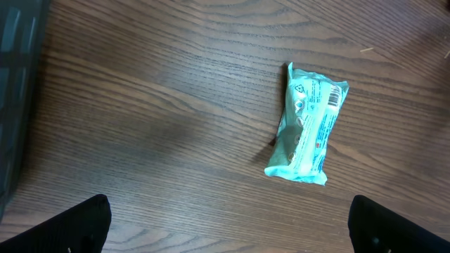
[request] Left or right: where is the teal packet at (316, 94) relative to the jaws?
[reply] right
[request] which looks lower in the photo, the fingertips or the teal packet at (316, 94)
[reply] the fingertips
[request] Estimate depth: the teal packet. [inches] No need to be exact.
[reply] 9
